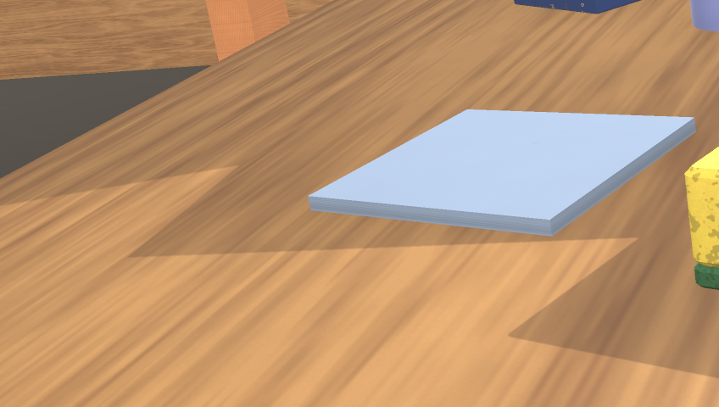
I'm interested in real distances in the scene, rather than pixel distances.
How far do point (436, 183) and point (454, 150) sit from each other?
3.6cm

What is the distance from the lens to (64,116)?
4469mm

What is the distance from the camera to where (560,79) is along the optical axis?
56.9cm

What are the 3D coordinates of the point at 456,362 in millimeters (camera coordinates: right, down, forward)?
(25, 41, 326)

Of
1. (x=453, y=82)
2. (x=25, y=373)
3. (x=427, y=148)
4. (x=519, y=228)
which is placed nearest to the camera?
(x=25, y=373)

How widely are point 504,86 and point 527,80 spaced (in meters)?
0.011

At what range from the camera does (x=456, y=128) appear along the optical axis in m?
0.505

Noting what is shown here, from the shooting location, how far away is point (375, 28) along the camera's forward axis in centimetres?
75.1

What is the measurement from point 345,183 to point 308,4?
416.4 centimetres

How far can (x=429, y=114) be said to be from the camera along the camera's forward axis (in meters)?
0.552

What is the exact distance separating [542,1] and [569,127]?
10.01 inches

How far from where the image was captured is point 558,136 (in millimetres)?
471

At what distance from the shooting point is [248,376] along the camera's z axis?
0.340 metres

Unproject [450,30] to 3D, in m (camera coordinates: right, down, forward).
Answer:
(0.050, -0.095, 0.707)

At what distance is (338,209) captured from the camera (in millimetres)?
451

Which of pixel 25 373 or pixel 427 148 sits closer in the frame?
pixel 25 373

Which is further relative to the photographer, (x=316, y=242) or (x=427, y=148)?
(x=427, y=148)

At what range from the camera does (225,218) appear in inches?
18.48

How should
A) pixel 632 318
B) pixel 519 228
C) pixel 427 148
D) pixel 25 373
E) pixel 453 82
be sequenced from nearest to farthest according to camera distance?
pixel 632 318 < pixel 25 373 < pixel 519 228 < pixel 427 148 < pixel 453 82

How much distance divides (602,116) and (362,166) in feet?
0.305

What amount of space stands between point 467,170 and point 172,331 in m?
0.129

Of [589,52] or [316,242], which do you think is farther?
[589,52]

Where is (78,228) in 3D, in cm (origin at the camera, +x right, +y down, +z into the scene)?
(-10.8, 1.0, 49.0)
